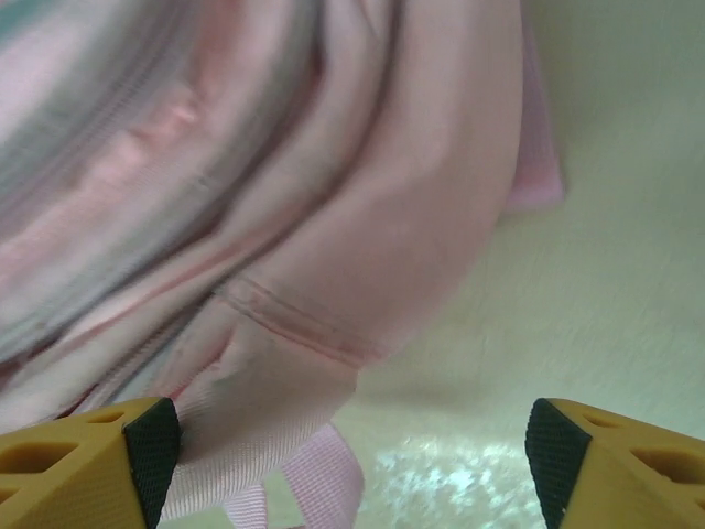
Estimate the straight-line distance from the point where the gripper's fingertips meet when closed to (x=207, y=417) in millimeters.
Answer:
35

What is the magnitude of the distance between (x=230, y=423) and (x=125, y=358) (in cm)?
3.6

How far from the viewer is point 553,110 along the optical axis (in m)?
0.15

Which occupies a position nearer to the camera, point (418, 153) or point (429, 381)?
point (418, 153)

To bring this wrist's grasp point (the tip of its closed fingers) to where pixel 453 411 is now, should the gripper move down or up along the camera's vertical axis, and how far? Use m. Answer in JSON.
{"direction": "down", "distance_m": 0.029}

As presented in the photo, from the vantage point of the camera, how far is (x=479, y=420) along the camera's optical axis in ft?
0.59

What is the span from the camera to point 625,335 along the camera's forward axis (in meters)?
0.15

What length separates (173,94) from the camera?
0.397 ft

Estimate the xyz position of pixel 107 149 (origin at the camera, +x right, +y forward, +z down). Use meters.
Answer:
(-0.072, 0.125, -0.033)

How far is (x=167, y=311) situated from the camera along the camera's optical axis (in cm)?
11.1

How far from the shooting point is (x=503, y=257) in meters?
0.17

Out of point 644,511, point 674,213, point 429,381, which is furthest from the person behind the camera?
point 429,381

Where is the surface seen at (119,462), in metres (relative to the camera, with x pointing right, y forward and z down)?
(-0.040, 0.073, 0.034)

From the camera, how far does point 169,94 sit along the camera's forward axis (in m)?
0.12

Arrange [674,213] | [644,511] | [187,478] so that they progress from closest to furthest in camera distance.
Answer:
[644,511]
[187,478]
[674,213]

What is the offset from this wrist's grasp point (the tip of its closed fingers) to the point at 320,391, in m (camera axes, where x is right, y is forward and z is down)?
(-0.010, 0.016, -0.003)

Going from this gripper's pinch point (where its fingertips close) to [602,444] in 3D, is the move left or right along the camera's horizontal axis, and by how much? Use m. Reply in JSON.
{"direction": "right", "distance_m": 0.040}

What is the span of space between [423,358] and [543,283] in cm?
6.2

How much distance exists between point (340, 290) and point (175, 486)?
5.9 centimetres

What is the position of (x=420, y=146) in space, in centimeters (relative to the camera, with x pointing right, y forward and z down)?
(1.7, 11.3, -3.1)

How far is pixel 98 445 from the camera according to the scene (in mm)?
70

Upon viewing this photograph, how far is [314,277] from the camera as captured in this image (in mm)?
106

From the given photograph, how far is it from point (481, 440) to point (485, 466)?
0.01 m

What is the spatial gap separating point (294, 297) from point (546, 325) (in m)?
0.10

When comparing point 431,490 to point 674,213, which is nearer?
point 674,213

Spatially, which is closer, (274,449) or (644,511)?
(644,511)
